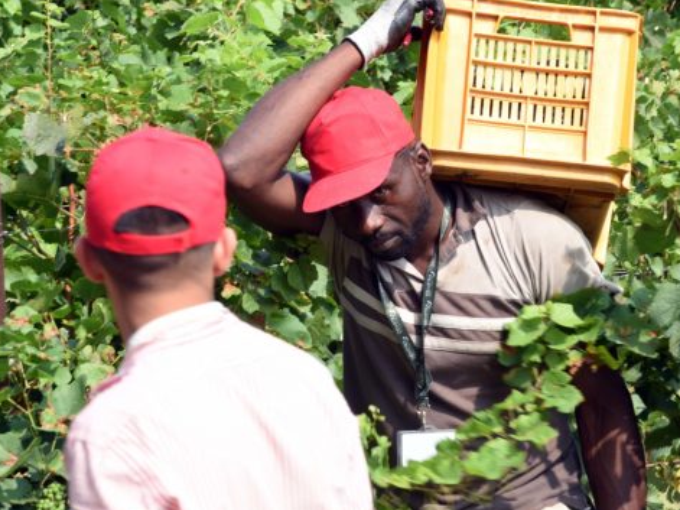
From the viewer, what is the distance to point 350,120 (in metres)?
6.71

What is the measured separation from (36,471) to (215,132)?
3.30ft

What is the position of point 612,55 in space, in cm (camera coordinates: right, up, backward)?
(55, 40, -695)

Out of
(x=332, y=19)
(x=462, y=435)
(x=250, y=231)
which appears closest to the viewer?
(x=462, y=435)

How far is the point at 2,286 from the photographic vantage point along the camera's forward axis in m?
7.40

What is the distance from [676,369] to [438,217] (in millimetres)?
581

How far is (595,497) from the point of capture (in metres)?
6.98

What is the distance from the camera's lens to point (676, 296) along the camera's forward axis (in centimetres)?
659

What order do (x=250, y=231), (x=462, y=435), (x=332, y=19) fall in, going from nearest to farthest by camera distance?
(x=462, y=435) < (x=250, y=231) < (x=332, y=19)

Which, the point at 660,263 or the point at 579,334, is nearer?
the point at 579,334

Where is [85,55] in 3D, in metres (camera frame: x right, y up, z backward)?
(-0.82, 0.64, -11.24)

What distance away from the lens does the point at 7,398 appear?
23.7 ft

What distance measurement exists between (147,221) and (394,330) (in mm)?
2609

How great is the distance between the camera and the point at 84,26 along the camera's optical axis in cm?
1143

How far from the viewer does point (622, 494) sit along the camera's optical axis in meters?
6.85

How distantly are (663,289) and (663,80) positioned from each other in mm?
3274

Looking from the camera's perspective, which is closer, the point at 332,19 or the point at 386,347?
the point at 386,347

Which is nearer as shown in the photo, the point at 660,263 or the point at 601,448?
the point at 601,448

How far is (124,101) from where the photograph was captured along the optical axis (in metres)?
8.07

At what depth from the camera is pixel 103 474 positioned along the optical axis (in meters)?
4.03

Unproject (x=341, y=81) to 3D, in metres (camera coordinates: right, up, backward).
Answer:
(0.00, 0.34, -6.83)

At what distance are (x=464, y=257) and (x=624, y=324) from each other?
366 millimetres

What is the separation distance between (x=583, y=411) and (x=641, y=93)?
2752 mm
